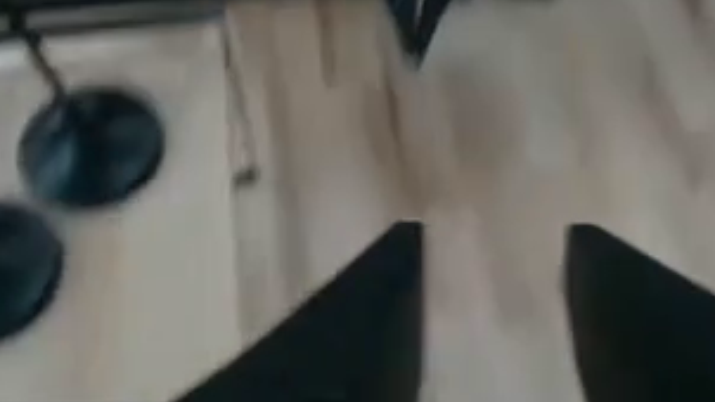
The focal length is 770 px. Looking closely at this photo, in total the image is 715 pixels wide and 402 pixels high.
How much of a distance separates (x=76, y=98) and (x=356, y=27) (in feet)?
0.704

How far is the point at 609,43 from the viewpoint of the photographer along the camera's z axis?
1.942 feet

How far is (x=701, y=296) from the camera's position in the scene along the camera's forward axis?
79 mm

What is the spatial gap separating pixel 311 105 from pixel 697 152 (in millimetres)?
289

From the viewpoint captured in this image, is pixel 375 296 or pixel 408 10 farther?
pixel 408 10

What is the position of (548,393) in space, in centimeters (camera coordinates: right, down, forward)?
(11.8, 11.8, 47.8)

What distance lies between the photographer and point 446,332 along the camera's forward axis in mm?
497

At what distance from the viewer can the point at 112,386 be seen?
1.619ft

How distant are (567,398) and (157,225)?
0.956 ft

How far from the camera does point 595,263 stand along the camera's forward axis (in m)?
0.091

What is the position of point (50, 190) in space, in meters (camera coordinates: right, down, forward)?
(-0.206, -0.009, 0.539)

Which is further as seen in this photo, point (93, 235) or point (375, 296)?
point (93, 235)

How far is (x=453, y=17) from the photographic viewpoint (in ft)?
1.996

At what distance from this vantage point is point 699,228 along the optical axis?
1.705 feet

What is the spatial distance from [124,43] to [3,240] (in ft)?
0.571

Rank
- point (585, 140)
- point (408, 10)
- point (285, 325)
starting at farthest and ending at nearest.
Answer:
point (585, 140), point (408, 10), point (285, 325)

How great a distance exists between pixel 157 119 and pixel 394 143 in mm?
169

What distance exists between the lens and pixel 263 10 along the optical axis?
2.027ft

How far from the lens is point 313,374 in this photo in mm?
66

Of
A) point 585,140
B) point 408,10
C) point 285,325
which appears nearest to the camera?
point 285,325

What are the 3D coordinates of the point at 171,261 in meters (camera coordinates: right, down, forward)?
(-0.122, 0.038, 0.528)

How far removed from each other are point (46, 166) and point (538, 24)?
382mm

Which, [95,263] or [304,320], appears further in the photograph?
[95,263]
